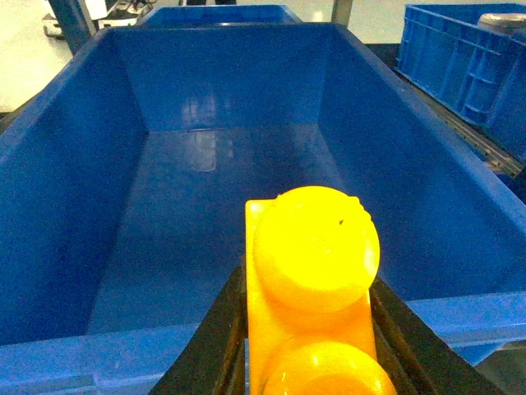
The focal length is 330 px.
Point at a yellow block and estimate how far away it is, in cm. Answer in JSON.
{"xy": [313, 287], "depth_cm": 6.5}
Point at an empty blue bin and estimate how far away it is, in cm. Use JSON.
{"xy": [214, 173], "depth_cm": 50.8}
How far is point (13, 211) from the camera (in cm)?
24.0
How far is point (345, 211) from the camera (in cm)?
7.4
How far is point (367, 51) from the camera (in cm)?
41.3
